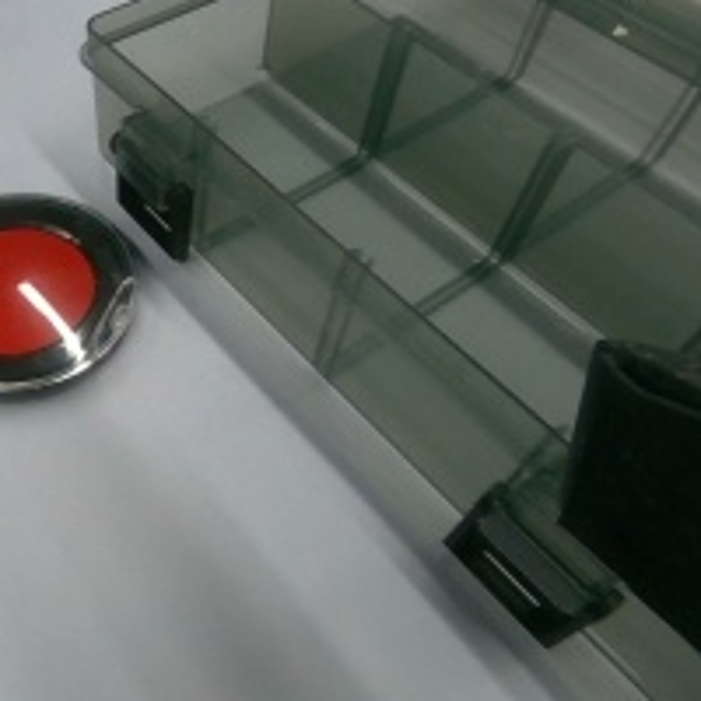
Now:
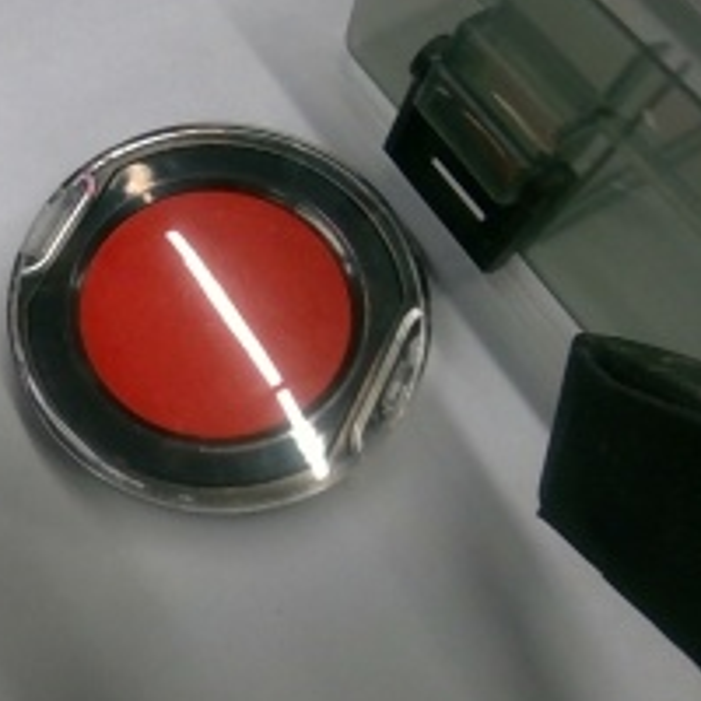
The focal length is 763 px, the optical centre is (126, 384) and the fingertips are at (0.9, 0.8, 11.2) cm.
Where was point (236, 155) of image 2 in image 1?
[25, 208]
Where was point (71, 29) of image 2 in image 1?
out of view
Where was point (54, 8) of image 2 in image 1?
out of view
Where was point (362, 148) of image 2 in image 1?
[108, 203]
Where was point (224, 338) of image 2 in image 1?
[21, 303]
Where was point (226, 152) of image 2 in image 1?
[19, 207]
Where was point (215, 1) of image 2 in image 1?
[25, 134]
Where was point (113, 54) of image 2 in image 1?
out of view
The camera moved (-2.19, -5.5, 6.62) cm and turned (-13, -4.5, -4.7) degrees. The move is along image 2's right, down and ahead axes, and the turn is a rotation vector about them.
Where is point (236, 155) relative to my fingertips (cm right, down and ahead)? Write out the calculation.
In image 1: (25, 208)
Lens distortion: small
With the camera's turn undone = (25, 208) rotated by (13, 4.5, 4.7) degrees = (103, 8)
Disparity in y = 8 - 155 = -147 px
Pixels from centre = 8 - 384 = -376 px
Depth = (focal length * move down - pixels from centre * move ahead) / disparity = (763 * (-5.5) - (-376) * 6.62) / (-147) = (-4196.5 - (-2489.12)) / (-147) = -1707.38 / (-147) = 11.6 cm
Right of the camera = (x - centre x) * depth / focal length = (236 - 126) * 11.6 / 763 = 1.7 cm
Down from the camera = (y - centre y) * depth / focal length = (155 - 384) * 11.6 / 763 = -3.5 cm
Offset = (right, down, depth) - fingertips = (1.7, -3.5, 11.6) - (0.9, 0.8, 11.2) = (0.8, -4.3, 0.4) cm
If I closed now, would that point be between the fingertips? no
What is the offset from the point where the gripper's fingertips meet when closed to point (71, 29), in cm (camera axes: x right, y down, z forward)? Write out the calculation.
In image 1: out of view, so can't triangulate
Depth by eye ≈ 13.8 cm
Right of the camera = (x - centre x) * depth / focal length = (71 - 126) * 13.8 / 763 = -1.0 cm
Down from the camera = (y - centre y) * depth / focal length = (29 - 384) * 13.8 / 763 = -6.4 cm
Offset = (right, down, depth) - fingertips = (-1.0, -6.4, 13.8) - (0.9, 0.8, 11.2) = (-1.9, -7.2, 2.6) cm
If I closed now, would that point be between the fingertips? no
